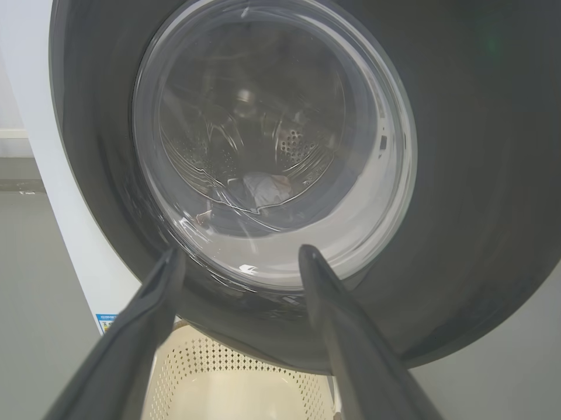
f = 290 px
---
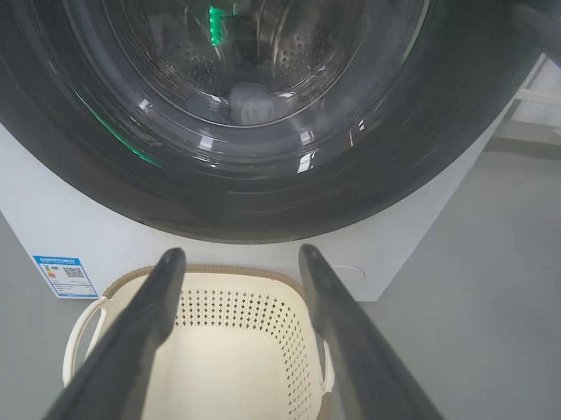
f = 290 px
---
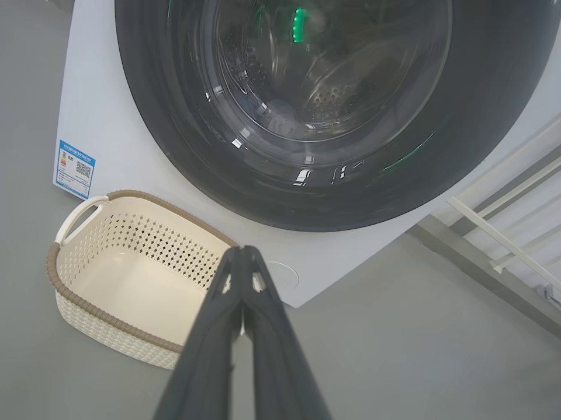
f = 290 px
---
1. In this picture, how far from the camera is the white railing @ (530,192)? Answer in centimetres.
about 134.2 centimetres
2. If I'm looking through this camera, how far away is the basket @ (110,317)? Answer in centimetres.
about 28.3 centimetres
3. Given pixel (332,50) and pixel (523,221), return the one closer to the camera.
pixel (332,50)
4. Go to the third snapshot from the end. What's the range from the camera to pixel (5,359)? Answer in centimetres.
about 49.2 centimetres
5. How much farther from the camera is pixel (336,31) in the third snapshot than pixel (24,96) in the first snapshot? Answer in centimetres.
7.3 centimetres
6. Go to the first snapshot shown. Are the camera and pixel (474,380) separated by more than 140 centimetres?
no
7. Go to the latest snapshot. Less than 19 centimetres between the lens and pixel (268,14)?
no
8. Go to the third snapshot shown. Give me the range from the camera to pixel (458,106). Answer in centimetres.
about 34.1 centimetres
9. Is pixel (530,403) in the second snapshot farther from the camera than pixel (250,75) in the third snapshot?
yes
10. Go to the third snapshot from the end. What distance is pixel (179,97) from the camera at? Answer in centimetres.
about 34.6 centimetres
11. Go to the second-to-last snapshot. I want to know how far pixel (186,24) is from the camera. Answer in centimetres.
about 25.3 centimetres
